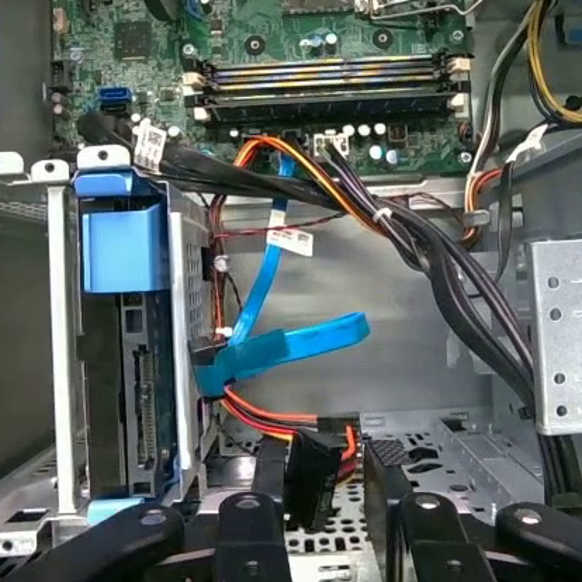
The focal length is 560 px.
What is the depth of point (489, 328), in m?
0.225
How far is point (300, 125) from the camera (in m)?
0.315
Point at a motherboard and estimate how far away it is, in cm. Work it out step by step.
Position in the image: (225, 26)
Opposite edges: (54, 38), (470, 42)
Span in pixels = sqrt((470 - 54)**2 + (42 - 38)**2) = 416 px
True span ~ 24.5 cm
Depth = focal length * true span / span in pixels = 560 * 24.5 / 416 = 33.0 cm
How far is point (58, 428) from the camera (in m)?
0.182
